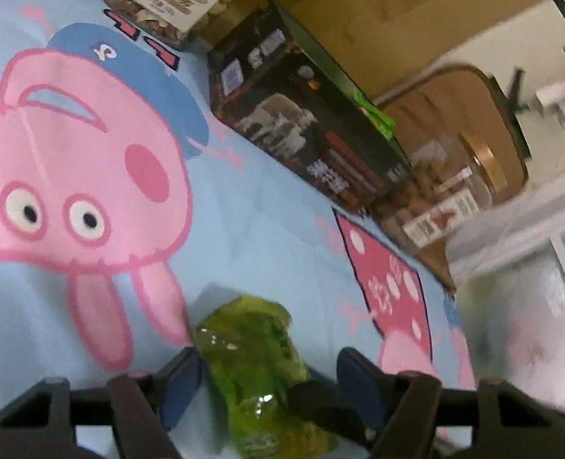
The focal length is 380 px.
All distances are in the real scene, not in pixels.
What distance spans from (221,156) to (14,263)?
165mm

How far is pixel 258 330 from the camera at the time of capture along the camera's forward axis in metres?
0.156

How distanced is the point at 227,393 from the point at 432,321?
0.395 metres

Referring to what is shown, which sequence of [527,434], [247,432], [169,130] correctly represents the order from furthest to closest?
[169,130] → [247,432] → [527,434]

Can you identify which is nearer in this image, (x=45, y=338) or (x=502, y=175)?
(x=45, y=338)

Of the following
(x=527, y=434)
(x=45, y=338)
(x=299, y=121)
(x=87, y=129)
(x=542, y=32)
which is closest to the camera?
(x=527, y=434)

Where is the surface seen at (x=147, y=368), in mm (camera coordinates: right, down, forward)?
(-53, 53, 134)

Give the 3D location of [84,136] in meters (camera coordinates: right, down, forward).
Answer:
(-0.096, -0.048, 0.164)

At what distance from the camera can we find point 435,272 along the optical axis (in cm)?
58.1

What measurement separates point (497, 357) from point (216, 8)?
0.720 metres

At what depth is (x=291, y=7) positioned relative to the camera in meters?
0.381

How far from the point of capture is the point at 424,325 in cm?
42.5

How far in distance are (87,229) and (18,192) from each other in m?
0.034

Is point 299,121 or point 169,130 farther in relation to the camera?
point 299,121

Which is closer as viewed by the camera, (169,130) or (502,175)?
(169,130)

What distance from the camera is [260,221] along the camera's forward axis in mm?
251

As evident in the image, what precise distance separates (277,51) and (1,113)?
184 mm

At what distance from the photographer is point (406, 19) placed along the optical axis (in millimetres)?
395

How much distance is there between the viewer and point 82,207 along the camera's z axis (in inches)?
5.73

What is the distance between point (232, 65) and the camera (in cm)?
28.5

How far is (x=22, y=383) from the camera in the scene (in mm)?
93

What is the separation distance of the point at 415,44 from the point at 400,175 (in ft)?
0.673

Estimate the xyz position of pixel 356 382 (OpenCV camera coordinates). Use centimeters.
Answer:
(2.4, 4.9, 11.5)
